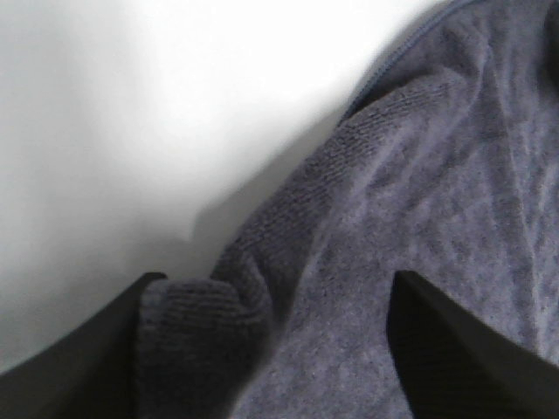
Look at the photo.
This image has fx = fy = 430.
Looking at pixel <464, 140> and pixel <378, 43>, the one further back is pixel <464, 140>.
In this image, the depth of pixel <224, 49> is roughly 131 mm.
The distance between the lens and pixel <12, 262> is 102 mm.
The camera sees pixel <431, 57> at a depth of 186 mm.
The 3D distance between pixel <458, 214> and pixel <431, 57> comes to 74 mm.
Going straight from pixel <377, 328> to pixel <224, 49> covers 123 mm.
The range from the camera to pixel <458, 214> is 206 mm.
